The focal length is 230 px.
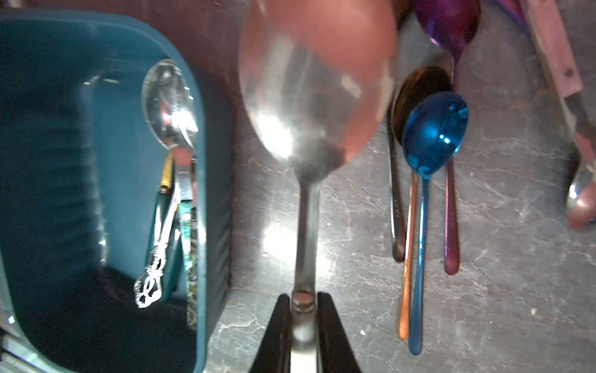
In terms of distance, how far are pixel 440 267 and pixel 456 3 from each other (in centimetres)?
17.9

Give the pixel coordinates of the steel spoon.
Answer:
(316, 71)

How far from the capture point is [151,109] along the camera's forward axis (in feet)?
0.55

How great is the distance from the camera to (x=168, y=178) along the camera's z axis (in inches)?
7.89

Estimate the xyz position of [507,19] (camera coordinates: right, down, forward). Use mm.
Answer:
(138, -103, 143)

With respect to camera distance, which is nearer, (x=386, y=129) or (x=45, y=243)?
(x=386, y=129)

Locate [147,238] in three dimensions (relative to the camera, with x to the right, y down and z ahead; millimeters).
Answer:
(-146, 47, 227)

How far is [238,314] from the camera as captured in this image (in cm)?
23.6

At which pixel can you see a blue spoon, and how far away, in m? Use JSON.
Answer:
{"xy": [434, 127], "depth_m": 0.139}

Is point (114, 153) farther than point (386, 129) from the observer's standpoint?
Yes

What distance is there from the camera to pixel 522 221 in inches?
6.74

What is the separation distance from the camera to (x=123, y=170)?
21.4 centimetres

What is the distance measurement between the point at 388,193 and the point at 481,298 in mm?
116

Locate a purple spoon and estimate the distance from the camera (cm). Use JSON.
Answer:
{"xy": [446, 14], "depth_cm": 13.8}

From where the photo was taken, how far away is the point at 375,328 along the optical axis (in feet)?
0.70

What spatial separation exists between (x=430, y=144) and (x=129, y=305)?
30.1cm

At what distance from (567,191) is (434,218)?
0.09 m

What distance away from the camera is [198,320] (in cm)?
15.7

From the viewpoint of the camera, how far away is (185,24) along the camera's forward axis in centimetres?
17.7

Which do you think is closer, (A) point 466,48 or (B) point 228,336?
(A) point 466,48
